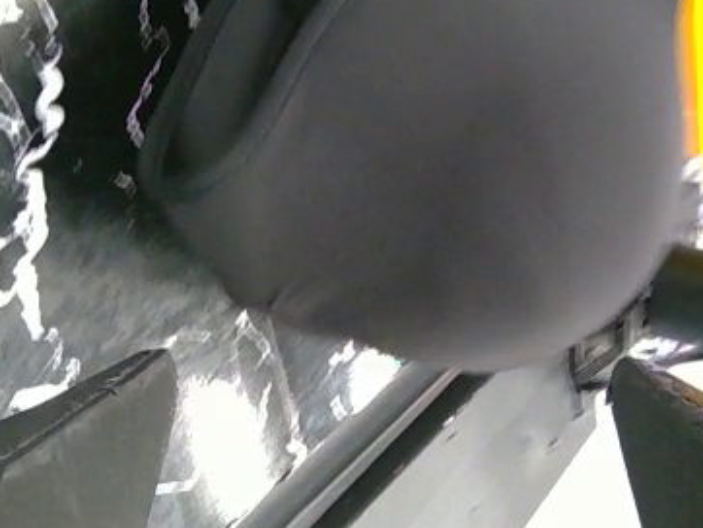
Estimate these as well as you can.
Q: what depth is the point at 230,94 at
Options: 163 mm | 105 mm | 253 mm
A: 163 mm
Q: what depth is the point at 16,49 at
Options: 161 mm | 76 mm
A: 161 mm
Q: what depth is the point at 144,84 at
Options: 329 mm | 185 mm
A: 185 mm
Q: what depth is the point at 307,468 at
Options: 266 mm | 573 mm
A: 266 mm
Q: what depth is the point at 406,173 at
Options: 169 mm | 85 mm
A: 169 mm
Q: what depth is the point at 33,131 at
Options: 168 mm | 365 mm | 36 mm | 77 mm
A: 168 mm
